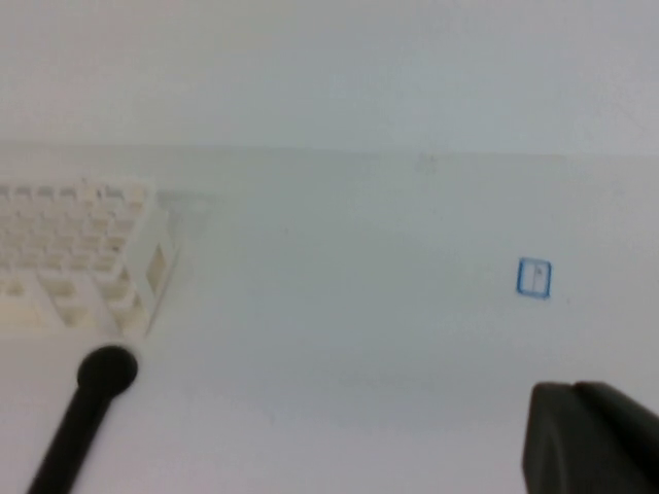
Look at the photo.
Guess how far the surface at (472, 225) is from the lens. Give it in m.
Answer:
0.565
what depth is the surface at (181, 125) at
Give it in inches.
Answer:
25.5
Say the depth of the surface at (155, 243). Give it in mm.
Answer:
512
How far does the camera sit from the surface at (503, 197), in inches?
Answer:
23.2
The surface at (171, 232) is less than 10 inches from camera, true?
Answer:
no
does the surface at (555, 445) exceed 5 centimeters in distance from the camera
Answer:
yes
